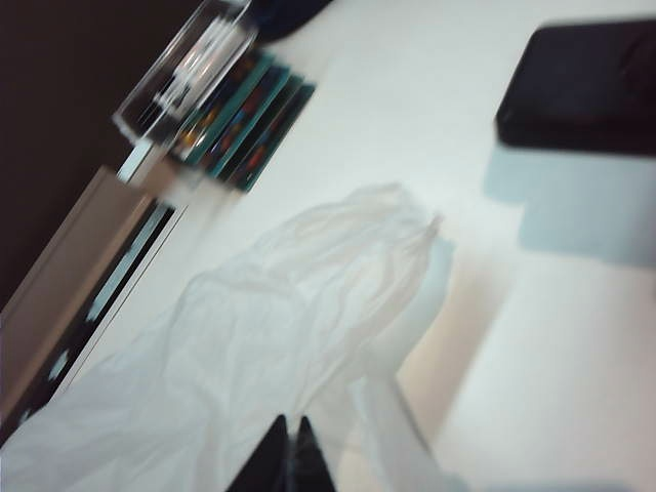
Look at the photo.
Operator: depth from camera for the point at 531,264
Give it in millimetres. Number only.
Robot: 270
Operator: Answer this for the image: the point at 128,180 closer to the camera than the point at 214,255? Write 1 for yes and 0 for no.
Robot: 0
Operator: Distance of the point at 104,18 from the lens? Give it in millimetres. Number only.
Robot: 519
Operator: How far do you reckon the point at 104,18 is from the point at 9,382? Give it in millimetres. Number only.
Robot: 429
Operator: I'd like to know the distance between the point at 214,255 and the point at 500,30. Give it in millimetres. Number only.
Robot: 309
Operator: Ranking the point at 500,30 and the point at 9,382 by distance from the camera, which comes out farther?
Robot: point at 9,382
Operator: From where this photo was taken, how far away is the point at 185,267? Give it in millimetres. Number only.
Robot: 460
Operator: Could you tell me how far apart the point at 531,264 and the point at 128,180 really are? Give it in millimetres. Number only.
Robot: 516
